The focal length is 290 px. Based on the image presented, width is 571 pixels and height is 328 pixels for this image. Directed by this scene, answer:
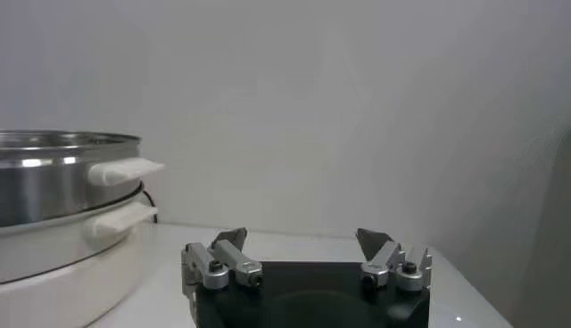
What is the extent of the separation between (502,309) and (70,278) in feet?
2.519

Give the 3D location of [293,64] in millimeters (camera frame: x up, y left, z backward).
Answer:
(207, -11, -599)

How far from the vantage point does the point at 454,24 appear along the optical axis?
1.771 ft

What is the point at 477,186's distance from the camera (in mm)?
579

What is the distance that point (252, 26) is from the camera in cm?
60.7

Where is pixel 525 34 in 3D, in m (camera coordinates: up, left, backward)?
(0.238, -0.429, -0.526)

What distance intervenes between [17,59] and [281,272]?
87.2 centimetres

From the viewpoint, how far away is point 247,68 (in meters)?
0.619

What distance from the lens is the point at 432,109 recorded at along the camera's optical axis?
1.866ft

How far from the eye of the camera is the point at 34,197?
0.277 metres

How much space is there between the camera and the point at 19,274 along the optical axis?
28.2 cm

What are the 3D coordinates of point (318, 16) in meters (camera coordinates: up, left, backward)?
(0.295, -0.060, -0.576)

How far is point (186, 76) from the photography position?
639mm

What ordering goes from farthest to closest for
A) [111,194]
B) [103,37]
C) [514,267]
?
[103,37] > [514,267] > [111,194]

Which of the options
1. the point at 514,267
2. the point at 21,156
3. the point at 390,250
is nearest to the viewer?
the point at 390,250

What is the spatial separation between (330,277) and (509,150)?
580 millimetres

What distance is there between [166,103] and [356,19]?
441 millimetres

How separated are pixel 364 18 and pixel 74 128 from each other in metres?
0.697

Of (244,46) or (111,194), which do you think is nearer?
(111,194)

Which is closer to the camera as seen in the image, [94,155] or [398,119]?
[94,155]

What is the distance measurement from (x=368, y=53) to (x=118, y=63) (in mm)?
549

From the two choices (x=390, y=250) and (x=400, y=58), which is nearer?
(x=390, y=250)

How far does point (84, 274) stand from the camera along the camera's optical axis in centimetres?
32.6
